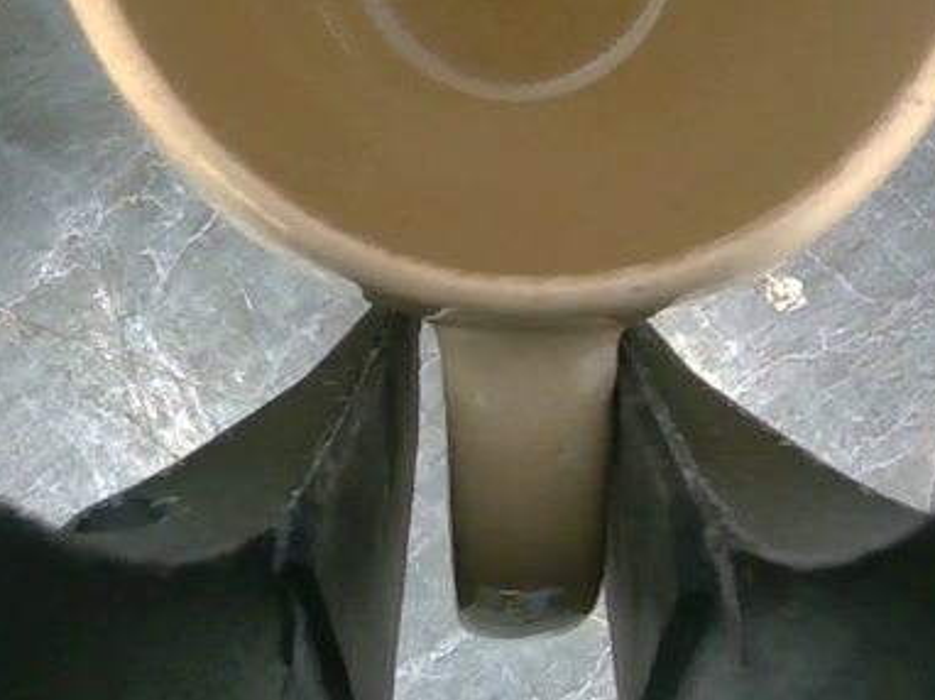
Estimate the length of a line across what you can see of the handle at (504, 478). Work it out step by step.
Real span ≈ 1.7 cm
Edge pixels: (448, 477), (605, 480)
Apparent span = √((605 - 448)² + (480 - 477)²) = 157 px
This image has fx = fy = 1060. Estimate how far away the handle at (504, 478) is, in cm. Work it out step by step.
Depth = focal length · real span / apparent span = 1060 · 1.7 / 157 = 11.5 cm
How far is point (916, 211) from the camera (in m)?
0.19
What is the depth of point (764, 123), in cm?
11.5
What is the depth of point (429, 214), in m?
0.11
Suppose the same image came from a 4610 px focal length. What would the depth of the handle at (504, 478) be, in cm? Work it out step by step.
Depth = focal length · real span / apparent span = 4610 · 1.7 / 157 = 49.9 cm
